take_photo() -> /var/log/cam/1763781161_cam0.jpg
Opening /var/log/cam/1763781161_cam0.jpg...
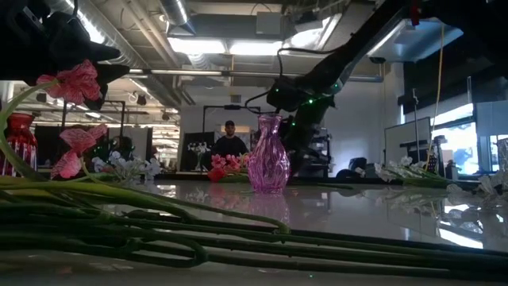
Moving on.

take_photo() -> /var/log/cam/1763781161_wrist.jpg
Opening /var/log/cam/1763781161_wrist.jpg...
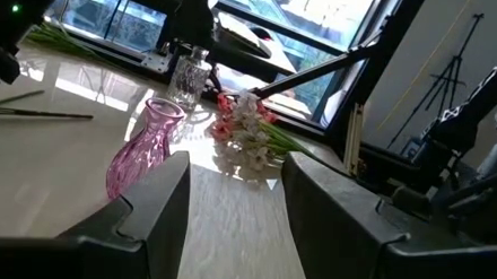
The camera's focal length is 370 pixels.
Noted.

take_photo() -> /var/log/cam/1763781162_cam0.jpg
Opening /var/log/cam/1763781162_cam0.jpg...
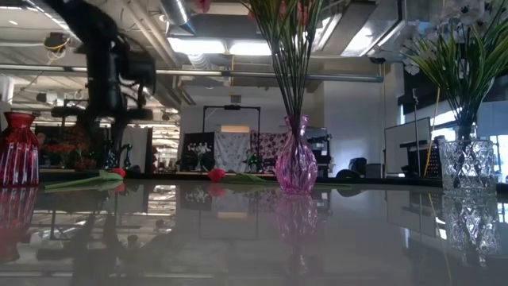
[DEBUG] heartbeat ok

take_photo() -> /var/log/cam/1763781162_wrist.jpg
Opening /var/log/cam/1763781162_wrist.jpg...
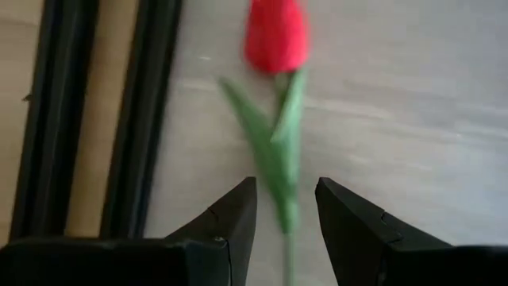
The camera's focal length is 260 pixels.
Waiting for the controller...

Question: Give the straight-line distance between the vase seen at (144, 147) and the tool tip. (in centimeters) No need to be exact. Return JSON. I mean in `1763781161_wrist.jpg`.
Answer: {"value_cm": 27}

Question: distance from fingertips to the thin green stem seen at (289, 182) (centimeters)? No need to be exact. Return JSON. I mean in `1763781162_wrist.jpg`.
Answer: {"value_cm": 4}

